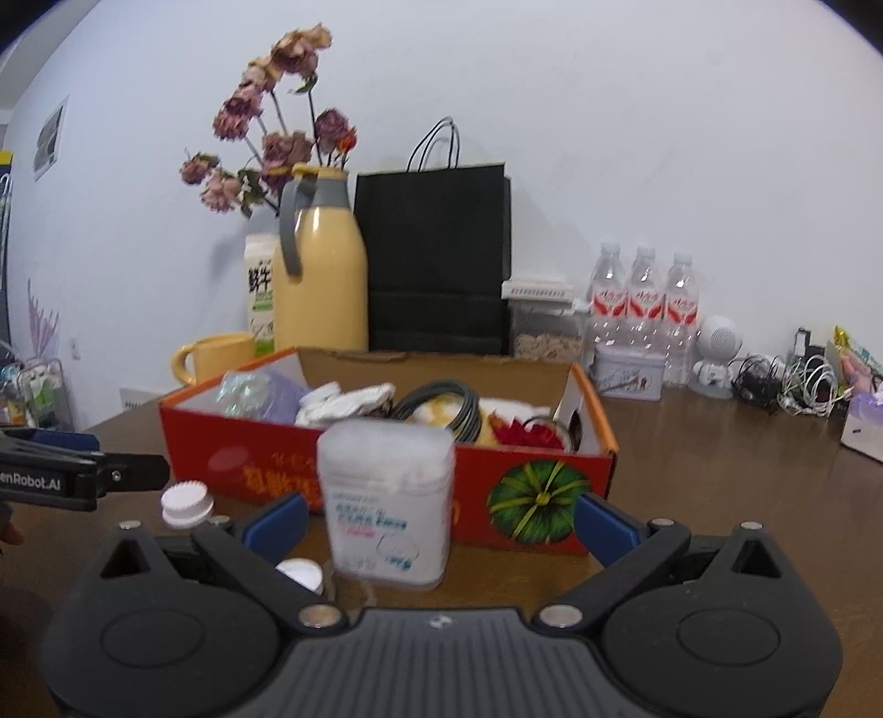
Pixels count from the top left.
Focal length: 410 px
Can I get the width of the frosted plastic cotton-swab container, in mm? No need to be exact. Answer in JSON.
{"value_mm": 64}
